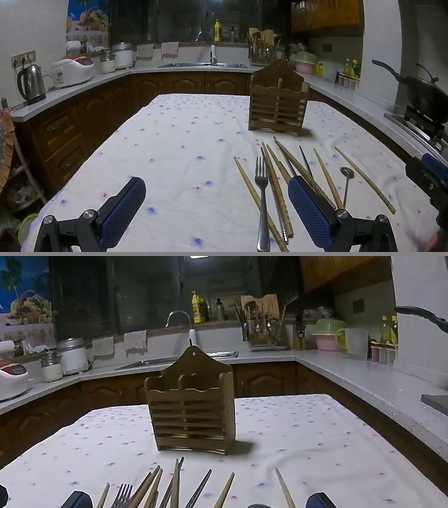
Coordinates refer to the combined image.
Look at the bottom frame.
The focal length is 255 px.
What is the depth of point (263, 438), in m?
0.471
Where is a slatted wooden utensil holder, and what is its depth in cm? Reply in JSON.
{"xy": [191, 409], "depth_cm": 42.8}
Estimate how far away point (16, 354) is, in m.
1.563
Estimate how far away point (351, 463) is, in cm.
33.2
